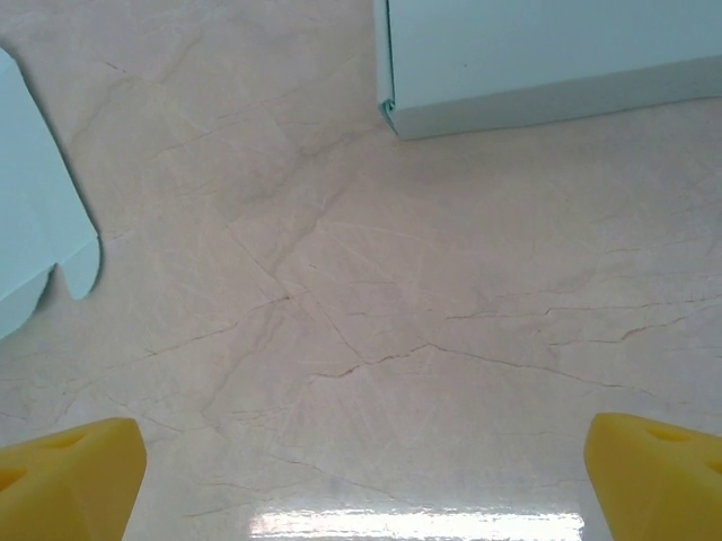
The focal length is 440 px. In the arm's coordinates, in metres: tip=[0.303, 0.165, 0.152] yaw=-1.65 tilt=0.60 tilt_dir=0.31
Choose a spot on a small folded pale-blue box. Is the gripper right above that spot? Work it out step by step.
Small folded pale-blue box: pixel (542, 51)
Where the gripper would land: (430, 363)
Error right in the image ≈ 0.055 m
Error up in the image ≈ 0.134 m
Image right, in the arm's axes = (cos(yaw), sin(yaw)) = (cos(-1.65), sin(-1.65)) = (-0.079, -0.997)
Image up, in the arm's axes = (-sin(yaw), cos(yaw)) = (0.997, -0.079)
Move = error right × image right + error up × image up = 0.055 × (-0.079, -0.997) + 0.134 × (0.997, -0.079) = (0.129, -0.065) m
Target = tip + move = (0.303, 0.165) + (0.129, -0.065) = (0.432, 0.100) m
Distance to move = √(0.129² + (-0.065)²) = 0.144 m
Lined up (within 0.02 m)? 0.144 ≥ 0.02, so no
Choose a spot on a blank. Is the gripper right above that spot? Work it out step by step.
Blank: pixel (34, 225)
Where the gripper would land: (430, 363)
Error right in the image ≈ -0.270 m
Error up in the image ≈ 0.089 m
Image right, in the arm's axes = (cos(yaw), sin(yaw)) = (cos(-1.65), sin(-1.65)) = (-0.079, -0.997)
Image up, in the arm's axes = (-sin(yaw), cos(yaw)) = (0.997, -0.079)
Move = error right × image right + error up × image up = -0.270 × (-0.079, -0.997) + 0.089 × (0.997, -0.079) = (0.110, 0.262) m
Target = tip + move = (0.303, 0.165) + (0.110, 0.262) = (0.413, 0.427) m
Distance to move = √(0.110² + 0.262²) = 0.284 m
Lined up (within 0.02 m)? 0.284 ≥ 0.02, so no
